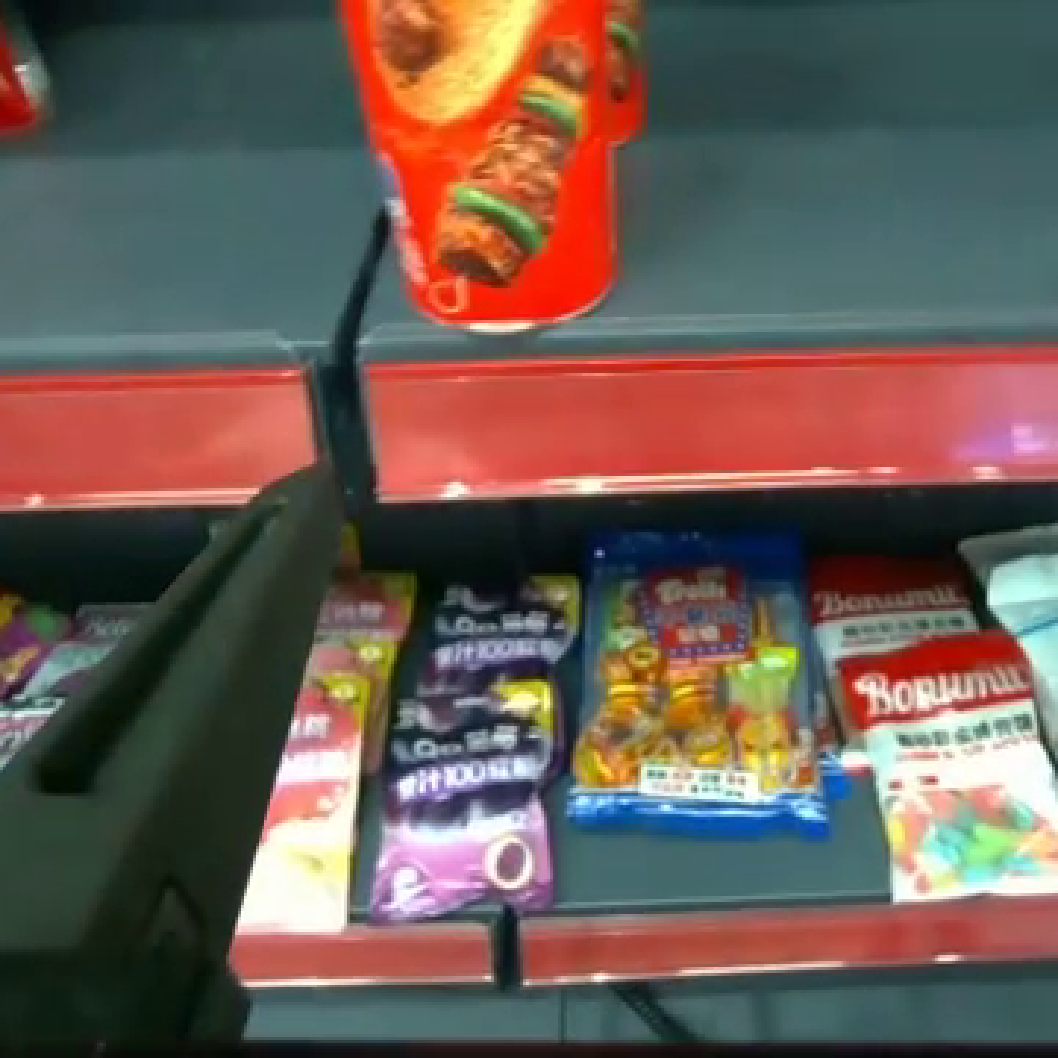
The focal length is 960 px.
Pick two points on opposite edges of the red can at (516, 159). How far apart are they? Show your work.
Physical size ≈ 6.0 cm
Endpoints: (383, 168), (609, 154)
Size in the image = √((609 - 383)² + (168 - 154)²) = 226 px
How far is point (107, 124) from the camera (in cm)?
38.5
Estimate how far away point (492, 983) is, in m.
0.572
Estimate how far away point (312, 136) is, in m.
0.373
